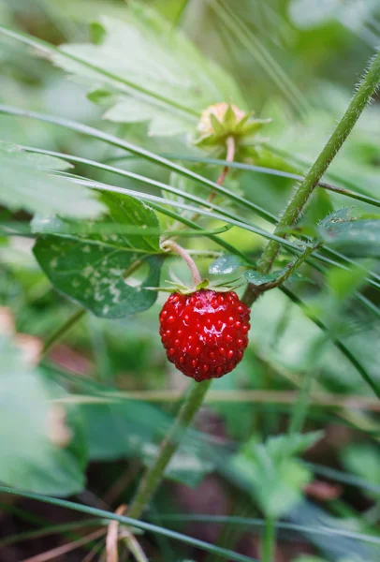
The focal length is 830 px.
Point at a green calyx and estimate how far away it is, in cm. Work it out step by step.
Location: (196, 288)
Edge pixels: (145, 288), (238, 285)
Apparent span = √((238 − 145)² + (288 − 285)²) = 93 px
Physical span ≈ 1.2 cm
Distance = focal length × physical span / apparent span = 830 × 1.2 / 93 = 10.7 cm
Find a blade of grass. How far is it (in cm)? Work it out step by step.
Location: (184, 206)
Edge pixels: (57, 174), (306, 245)
Apparent span = √((306 − 57)² + (245 − 174)²) = 259 px
Physical span ≈ 3.3 cm
Distance = focal length × physical span / apparent span = 830 × 3.3 / 259 = 10.6 cm
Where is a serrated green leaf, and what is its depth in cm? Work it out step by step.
Location: (106, 261)
Edge pixels: (51, 282), (158, 241)
Apparent span = √((158 − 51)² + (282 − 241)²) = 115 px
Physical span ≈ 1.7 cm
Distance = focal length × physical span / apparent span = 830 × 1.7 / 115 = 12.3 cm
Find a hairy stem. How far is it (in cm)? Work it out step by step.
Location: (168, 448)
Edge pixels: (132, 516), (204, 380)
Apparent span = √((204 − 132)² + (516 − 380)²) = 154 px
Physical span ≈ 2.3 cm
Distance = focal length × physical span / apparent span = 830 × 2.3 / 154 = 12.4 cm
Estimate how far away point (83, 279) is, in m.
0.121
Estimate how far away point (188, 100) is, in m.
0.156
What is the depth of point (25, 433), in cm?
10.4
